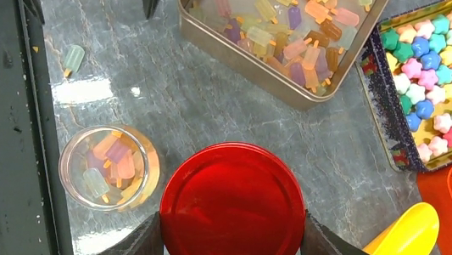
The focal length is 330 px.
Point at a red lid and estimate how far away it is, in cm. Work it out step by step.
Location: (233, 214)
Endpoints: (160, 216), (304, 216)
Span in the image = 304 - 160 = 144 px
Real span: about 6.2 cm
Distance from the camera = focal length * real span / span in the image = 330 * 6.2 / 144 = 14.2 cm
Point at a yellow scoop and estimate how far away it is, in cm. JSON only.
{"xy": [404, 245], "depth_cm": 35.3}
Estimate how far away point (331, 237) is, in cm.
11.8
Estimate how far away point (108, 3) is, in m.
0.357
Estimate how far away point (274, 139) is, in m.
0.385
